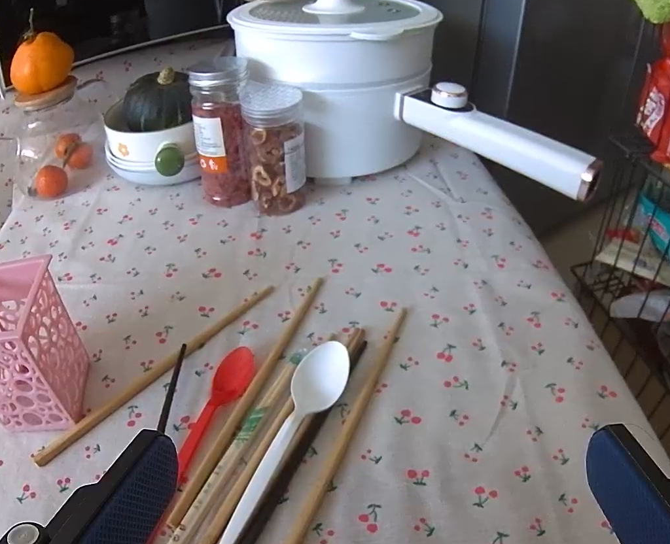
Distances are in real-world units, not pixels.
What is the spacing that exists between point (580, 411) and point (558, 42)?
1.892 feet

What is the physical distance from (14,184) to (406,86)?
556 millimetres

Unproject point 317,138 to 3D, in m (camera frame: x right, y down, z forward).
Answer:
(-0.019, -0.136, 0.485)

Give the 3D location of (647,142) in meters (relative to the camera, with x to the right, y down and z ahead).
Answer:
(0.322, -0.139, 0.423)

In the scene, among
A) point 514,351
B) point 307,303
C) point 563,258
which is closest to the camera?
point 514,351

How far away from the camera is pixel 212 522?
254 mm

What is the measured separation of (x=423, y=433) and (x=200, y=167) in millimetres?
346

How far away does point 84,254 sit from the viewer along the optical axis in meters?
0.448

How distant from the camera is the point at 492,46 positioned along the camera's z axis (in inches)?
24.30

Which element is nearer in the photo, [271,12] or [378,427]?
[378,427]

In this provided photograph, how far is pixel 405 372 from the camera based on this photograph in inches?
13.59

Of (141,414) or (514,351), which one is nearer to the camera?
(141,414)

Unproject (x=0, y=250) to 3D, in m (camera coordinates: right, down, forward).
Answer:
(-0.376, -0.027, 0.453)

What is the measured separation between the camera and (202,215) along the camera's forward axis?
0.497 metres

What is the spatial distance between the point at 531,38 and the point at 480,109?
13.8 centimetres

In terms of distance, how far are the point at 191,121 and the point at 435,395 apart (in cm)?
40.1

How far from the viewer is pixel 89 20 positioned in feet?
1.814

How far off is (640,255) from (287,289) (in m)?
0.396

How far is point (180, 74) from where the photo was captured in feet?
1.763

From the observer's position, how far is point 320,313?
1.287 ft

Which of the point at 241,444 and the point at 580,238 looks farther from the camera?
the point at 580,238

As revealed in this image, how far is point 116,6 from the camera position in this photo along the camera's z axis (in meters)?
0.564

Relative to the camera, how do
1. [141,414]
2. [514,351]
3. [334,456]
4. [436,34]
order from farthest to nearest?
[436,34]
[514,351]
[141,414]
[334,456]
